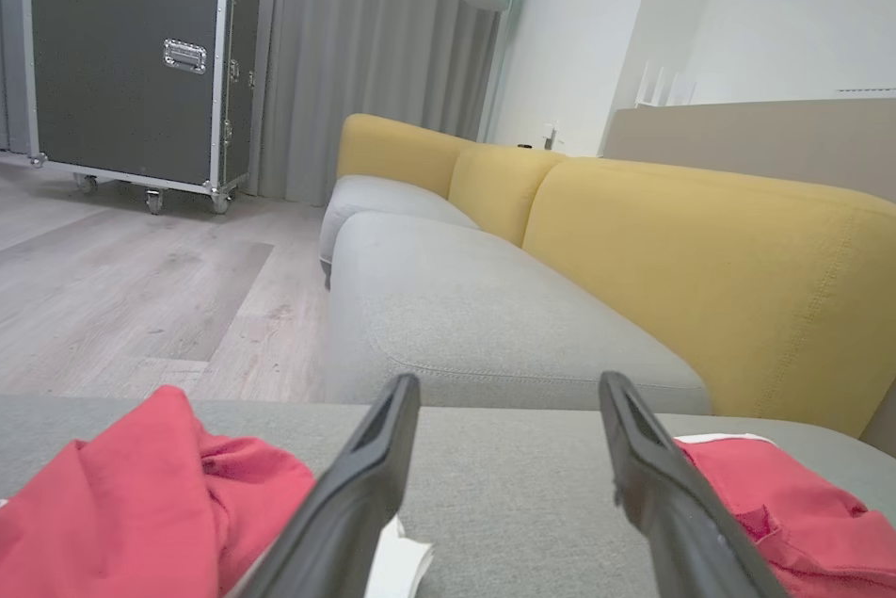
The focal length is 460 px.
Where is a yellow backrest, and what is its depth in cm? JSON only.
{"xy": [775, 272], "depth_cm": 70.7}
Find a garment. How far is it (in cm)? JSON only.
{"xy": [871, 595], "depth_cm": 21.7}
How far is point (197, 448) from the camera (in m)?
0.198
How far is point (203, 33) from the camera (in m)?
1.822
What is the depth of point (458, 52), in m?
3.116
